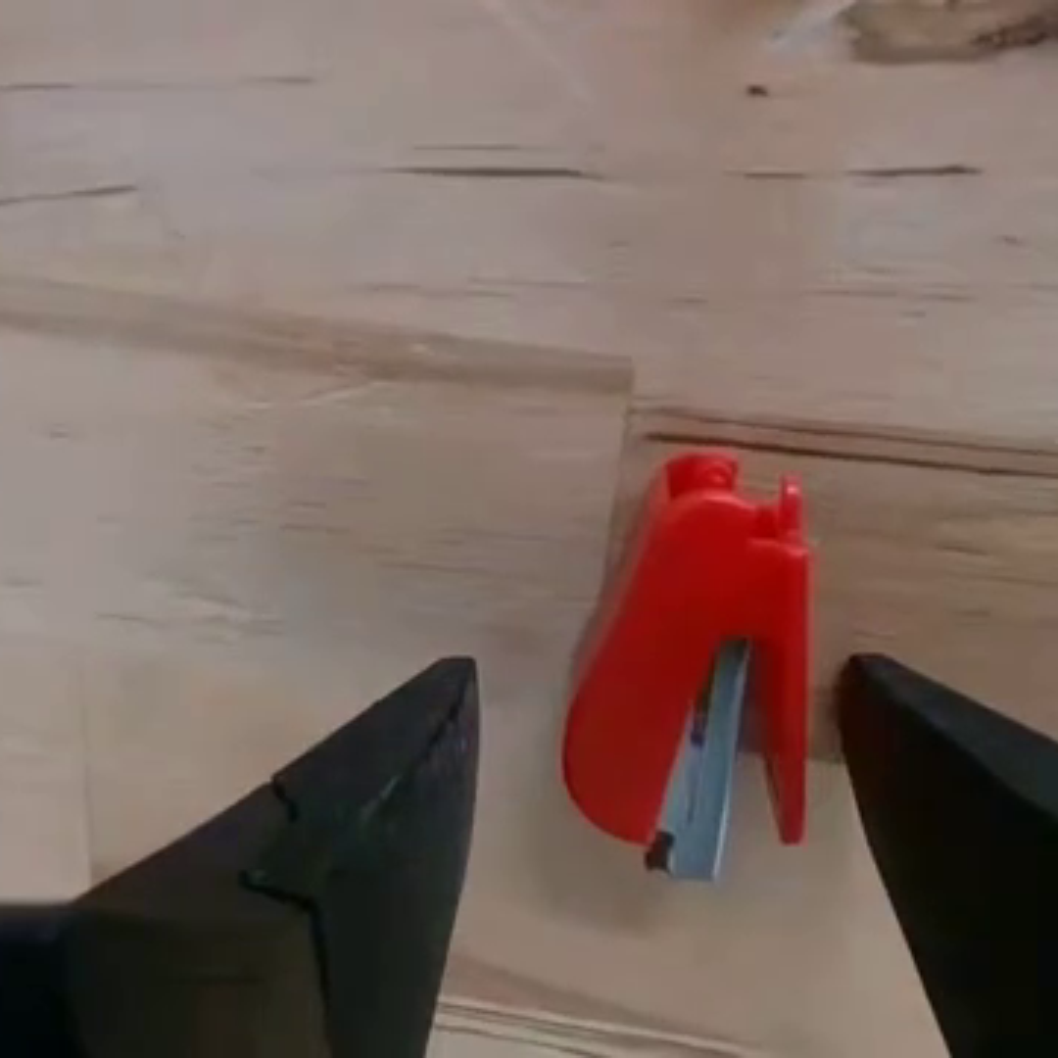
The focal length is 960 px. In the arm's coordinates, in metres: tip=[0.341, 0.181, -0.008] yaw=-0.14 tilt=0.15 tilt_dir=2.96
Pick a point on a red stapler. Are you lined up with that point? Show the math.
Red stapler: at (697, 662)
Spot straight below the gripper: (678, 695)
Gap right in the picture ≈ 0.002 m
Gap up in the picture ≈ 0.007 m
Picture right, in the arm's axes = (cos(yaw), sin(yaw)) = (cos(-0.14), sin(-0.14)) = (0.990, -0.140)
Picture up, in the arm's axes = (-sin(yaw), cos(yaw)) = (0.140, 0.990)
Move = gap right * picture right + gap up * picture up = 0.002 * (0.990, -0.140) + 0.007 * (0.140, 0.990) = (0.003, 0.007) m
Target = tip + move = (0.341, 0.181) + (0.003, 0.007) = (0.344, 0.188) m
Length of the move = sqrt(0.003^2 + 0.007^2) = 0.008 m
Lined up (within 0.02 m)? 0.008 < 0.02, so yes
